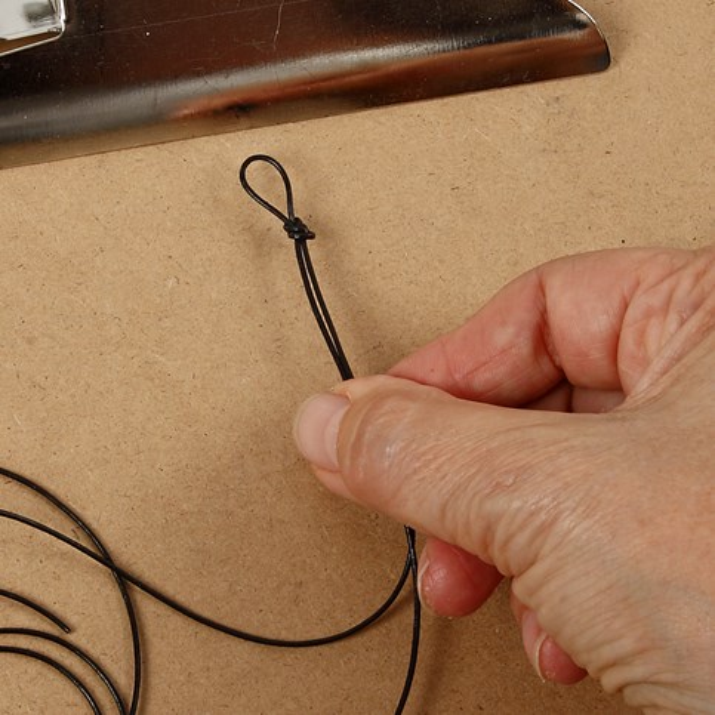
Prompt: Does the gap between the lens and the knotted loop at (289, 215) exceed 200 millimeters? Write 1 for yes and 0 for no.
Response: 1

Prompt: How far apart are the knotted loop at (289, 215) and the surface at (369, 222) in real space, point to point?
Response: 21 millimeters.

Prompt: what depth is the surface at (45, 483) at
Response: 313 millimeters.

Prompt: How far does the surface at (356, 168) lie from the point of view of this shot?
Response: 342 millimeters.

